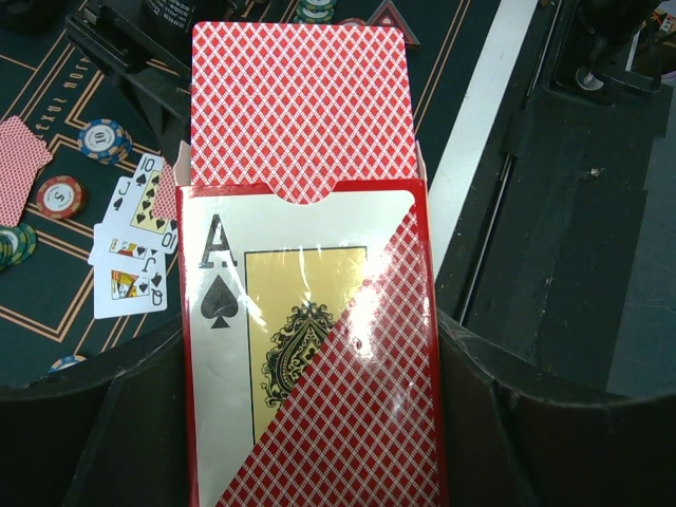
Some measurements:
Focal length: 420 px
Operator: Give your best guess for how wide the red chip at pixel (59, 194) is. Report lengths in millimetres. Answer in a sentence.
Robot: Side to side, the width of the red chip at pixel (59, 194) is about 42 millimetres.
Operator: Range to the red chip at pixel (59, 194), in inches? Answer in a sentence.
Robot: The depth of the red chip at pixel (59, 194) is 14.6 inches.
